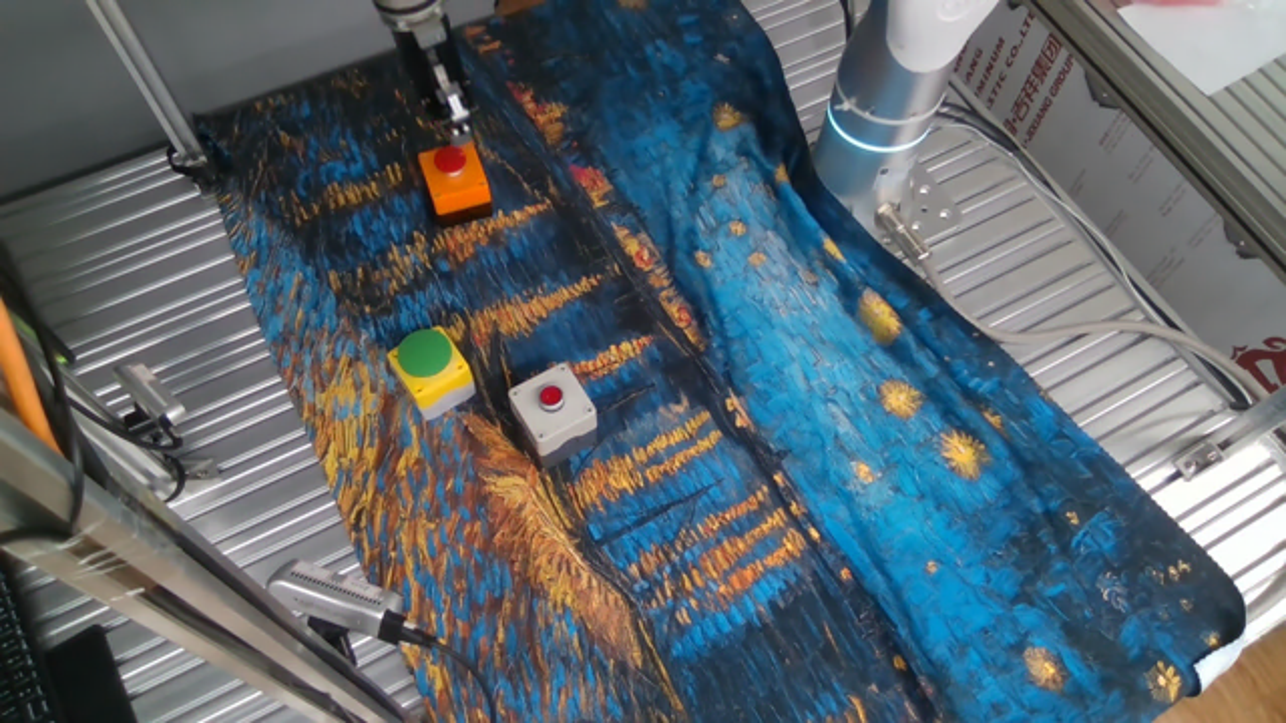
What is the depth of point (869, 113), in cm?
104.0
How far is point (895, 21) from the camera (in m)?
0.91
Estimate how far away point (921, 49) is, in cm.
94.4
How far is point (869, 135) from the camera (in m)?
1.07
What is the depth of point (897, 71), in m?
0.98
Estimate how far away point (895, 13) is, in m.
0.90
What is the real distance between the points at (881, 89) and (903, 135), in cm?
7.8
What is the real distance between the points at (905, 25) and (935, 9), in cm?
3.1
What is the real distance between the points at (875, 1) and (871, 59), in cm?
6.5
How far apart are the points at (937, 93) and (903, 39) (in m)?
0.11
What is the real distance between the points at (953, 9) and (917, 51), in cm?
5.7
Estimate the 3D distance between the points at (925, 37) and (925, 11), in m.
0.04
